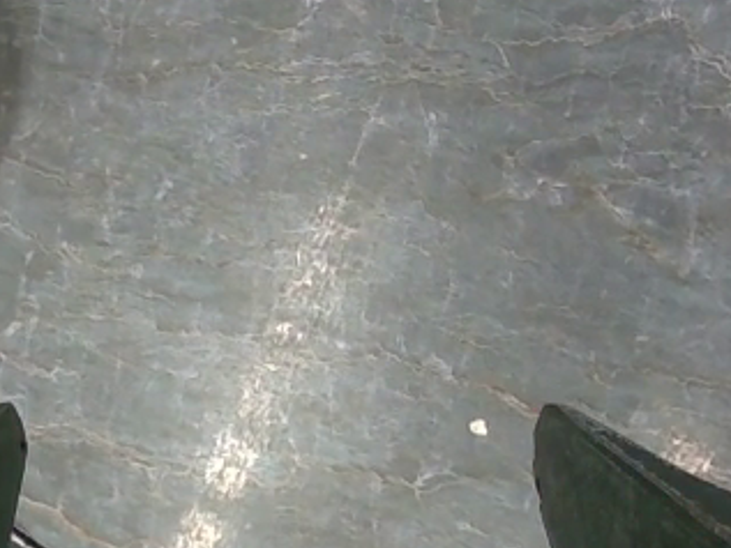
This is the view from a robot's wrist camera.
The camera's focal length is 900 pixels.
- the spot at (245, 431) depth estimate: 391 mm
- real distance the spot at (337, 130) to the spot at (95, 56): 127 mm
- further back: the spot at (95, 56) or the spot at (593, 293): the spot at (95, 56)
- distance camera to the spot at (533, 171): 368 mm
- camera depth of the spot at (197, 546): 394 mm
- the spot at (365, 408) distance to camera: 379 mm
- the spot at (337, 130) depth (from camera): 388 mm
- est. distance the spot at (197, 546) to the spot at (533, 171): 217 mm
